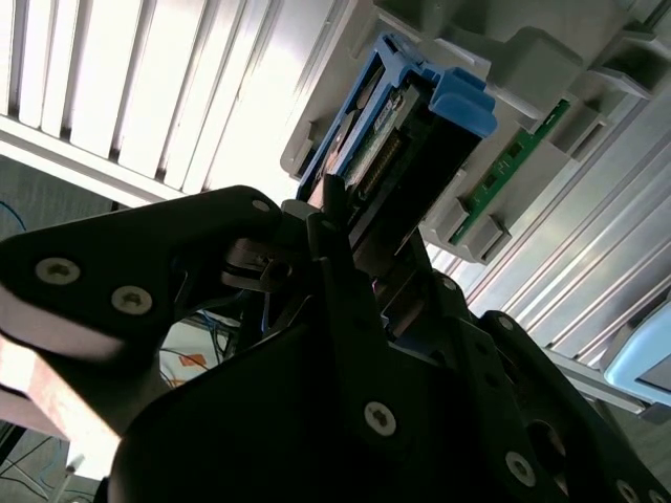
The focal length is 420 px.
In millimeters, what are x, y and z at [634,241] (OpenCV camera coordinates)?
(280, -7, 383)

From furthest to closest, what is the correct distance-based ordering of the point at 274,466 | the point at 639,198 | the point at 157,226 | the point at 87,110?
the point at 639,198 → the point at 87,110 → the point at 157,226 → the point at 274,466

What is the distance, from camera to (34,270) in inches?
2.68

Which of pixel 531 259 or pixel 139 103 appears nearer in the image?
pixel 139 103

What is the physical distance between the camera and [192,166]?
0.352 metres

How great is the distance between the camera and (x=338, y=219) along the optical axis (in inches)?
4.97

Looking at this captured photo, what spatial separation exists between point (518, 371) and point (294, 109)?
10.64 inches

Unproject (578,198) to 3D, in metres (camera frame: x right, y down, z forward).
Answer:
(0.213, -0.045, 0.360)

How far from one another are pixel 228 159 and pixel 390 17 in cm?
16.6

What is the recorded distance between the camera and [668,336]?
0.389 metres

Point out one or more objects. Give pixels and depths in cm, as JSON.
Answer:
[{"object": "disk", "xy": [459, 106], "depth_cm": 11.1}]

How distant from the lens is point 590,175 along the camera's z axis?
1.143 feet

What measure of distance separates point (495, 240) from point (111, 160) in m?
0.332

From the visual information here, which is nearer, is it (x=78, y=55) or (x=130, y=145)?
(x=78, y=55)

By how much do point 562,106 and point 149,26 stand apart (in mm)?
298

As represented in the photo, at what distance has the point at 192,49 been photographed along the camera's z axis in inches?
11.90

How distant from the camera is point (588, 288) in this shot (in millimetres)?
412

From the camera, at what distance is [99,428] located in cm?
6.5
